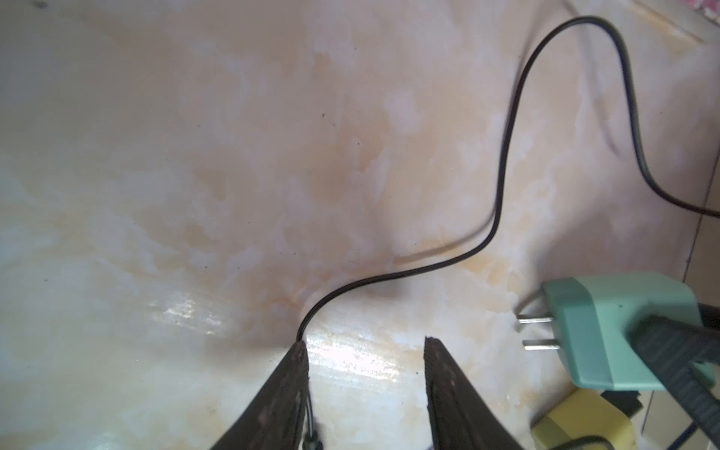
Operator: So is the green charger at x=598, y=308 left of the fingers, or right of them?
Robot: right
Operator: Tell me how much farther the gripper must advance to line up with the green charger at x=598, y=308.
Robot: approximately 18mm
